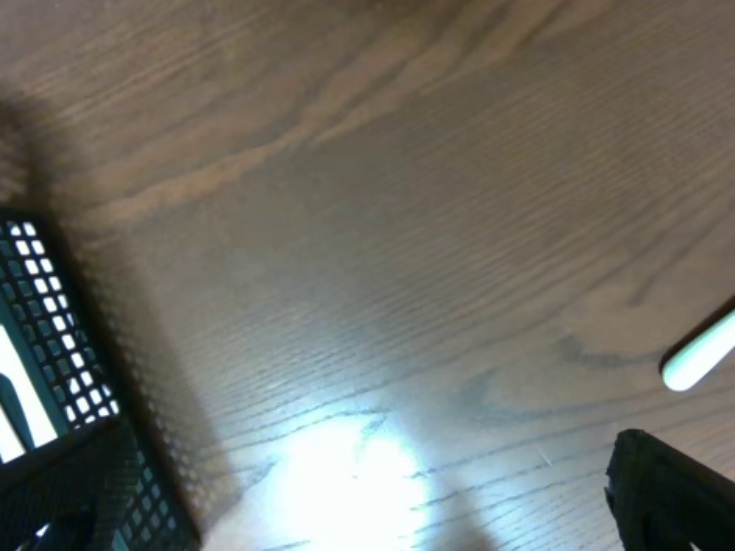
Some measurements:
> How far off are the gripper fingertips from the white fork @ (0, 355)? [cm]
33.8
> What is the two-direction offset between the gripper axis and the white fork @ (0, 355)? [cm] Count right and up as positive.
[-24.4, -11.3]
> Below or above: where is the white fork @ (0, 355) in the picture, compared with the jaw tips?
above
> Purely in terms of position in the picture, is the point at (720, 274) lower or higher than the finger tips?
higher
